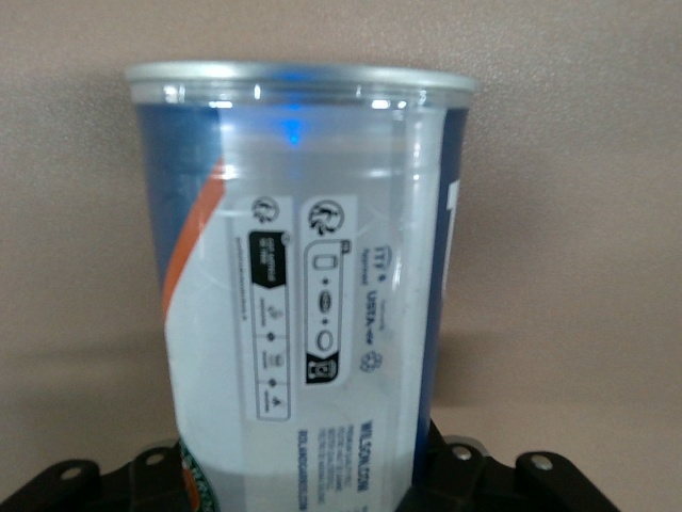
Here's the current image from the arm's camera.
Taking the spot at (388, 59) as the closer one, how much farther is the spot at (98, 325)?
38 mm.

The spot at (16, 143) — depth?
137 mm.

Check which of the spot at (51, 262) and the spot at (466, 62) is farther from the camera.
The spot at (51, 262).

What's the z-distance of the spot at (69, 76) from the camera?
129 mm.

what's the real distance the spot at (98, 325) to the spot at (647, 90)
206 mm.

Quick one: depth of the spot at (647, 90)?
123 mm.

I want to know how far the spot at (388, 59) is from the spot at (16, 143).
126 mm.

